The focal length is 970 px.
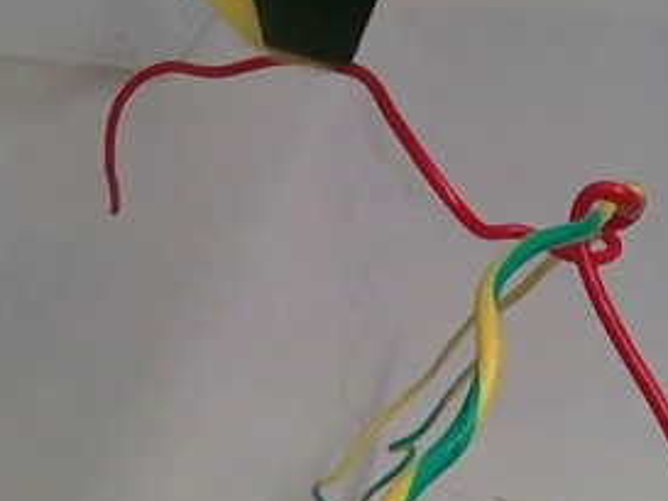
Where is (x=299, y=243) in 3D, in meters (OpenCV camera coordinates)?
(-0.016, -0.003, 0.451)

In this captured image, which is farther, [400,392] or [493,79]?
[493,79]

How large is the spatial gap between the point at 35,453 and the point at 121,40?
24.8 centimetres

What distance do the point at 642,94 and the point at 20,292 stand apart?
12.67 inches

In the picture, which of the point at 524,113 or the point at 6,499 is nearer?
the point at 6,499

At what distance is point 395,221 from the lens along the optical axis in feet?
1.482

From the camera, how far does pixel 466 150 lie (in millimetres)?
478

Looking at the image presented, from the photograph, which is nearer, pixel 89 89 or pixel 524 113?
pixel 524 113

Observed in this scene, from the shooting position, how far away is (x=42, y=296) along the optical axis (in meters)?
0.453

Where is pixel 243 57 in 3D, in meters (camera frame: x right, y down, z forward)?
(-0.053, -0.112, 0.561)

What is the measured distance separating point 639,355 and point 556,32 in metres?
0.225

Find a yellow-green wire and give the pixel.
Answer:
(483,358)

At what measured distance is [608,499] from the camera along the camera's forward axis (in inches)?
13.35

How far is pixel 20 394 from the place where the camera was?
41.5 cm

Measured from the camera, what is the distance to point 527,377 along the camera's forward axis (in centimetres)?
38.0

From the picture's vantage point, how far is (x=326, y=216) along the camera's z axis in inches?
18.16

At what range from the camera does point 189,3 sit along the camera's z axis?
543mm

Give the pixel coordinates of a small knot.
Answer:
(605, 204)

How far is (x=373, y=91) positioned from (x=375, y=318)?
15.4 cm
